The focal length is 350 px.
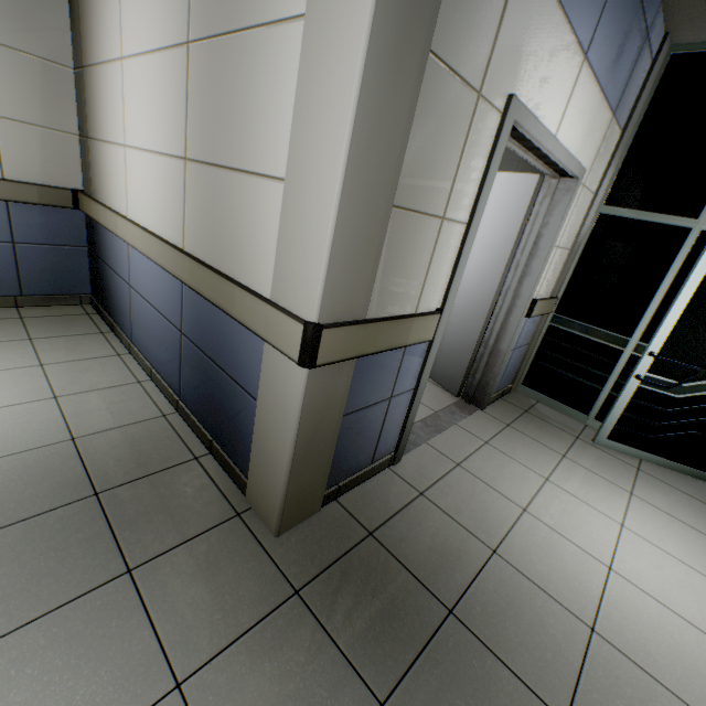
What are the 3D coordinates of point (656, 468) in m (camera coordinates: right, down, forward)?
(2.74, 1.04, 3.19)

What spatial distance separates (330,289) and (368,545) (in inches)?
53.4

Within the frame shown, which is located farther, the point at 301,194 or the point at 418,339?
the point at 418,339

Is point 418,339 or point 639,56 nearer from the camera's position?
point 418,339

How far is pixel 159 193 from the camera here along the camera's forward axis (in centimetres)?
218

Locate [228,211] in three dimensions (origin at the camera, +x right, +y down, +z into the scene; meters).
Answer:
(-0.58, -0.67, 1.66)

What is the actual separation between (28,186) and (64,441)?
8.29 ft

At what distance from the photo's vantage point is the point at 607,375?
3.54 m

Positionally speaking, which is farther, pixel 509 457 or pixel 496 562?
pixel 509 457

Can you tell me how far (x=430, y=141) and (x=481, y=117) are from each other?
372 millimetres

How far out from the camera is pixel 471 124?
153cm

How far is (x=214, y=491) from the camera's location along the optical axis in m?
1.94

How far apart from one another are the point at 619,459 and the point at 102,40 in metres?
5.27

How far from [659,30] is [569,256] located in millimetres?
1691

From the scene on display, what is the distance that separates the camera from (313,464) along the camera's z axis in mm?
1728

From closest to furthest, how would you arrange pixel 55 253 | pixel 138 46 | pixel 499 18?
pixel 499 18 → pixel 138 46 → pixel 55 253

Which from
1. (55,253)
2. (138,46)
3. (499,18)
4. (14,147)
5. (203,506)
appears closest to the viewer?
(499,18)

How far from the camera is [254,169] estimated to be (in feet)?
4.85

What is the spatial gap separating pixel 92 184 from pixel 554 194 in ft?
13.0

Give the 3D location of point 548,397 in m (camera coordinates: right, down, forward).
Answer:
(2.18, 0.50, 3.94)

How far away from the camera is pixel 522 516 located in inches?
89.2

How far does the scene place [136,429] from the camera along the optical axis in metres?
2.24

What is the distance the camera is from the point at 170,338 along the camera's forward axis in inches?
95.0
